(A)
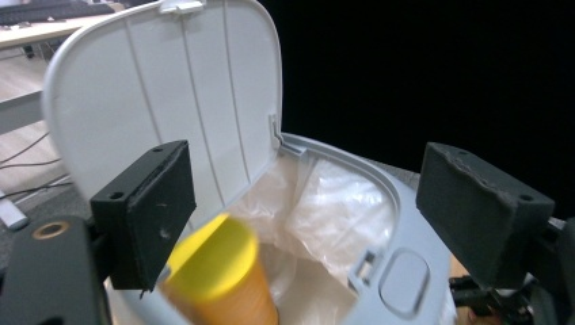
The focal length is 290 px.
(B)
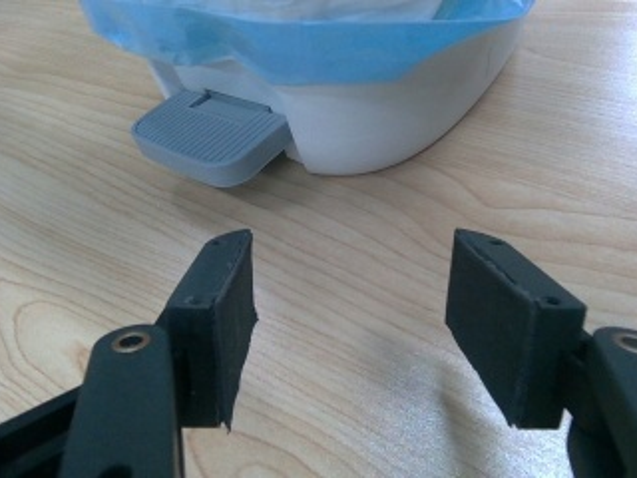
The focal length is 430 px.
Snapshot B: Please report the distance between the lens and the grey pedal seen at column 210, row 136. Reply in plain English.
Seen from the camera, the grey pedal seen at column 210, row 136 lies at a depth of 16.8 cm.
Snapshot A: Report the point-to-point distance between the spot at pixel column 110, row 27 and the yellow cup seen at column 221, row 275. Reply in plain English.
Measured point to point, the spot at pixel column 110, row 27 and the yellow cup seen at column 221, row 275 are 16.6 cm apart.
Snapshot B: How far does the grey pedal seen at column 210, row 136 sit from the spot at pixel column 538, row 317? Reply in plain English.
Going straight from the spot at pixel column 538, row 317 to the grey pedal seen at column 210, row 136 covers 13.6 cm.
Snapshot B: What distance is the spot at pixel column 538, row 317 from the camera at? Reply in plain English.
The depth of the spot at pixel column 538, row 317 is 7.0 cm.
